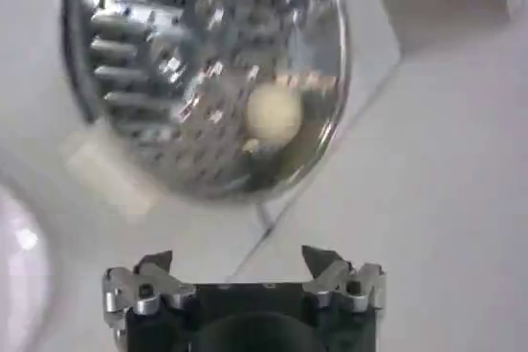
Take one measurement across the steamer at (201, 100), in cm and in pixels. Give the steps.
Physical span ≈ 28.0 cm
Opposite edges: (77, 100), (345, 100)
Apparent span = 345 - 77 = 268 px
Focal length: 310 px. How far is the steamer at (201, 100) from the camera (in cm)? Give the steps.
Depth = focal length × physical span / apparent span = 310 × 28.0 / 268 = 32.4 cm
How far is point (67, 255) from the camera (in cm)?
42.5
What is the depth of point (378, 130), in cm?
65.3
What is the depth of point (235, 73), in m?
0.362
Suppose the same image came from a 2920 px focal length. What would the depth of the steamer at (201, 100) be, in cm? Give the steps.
Depth = focal length × physical span / apparent span = 2920 × 28.0 / 268 = 305.1 cm
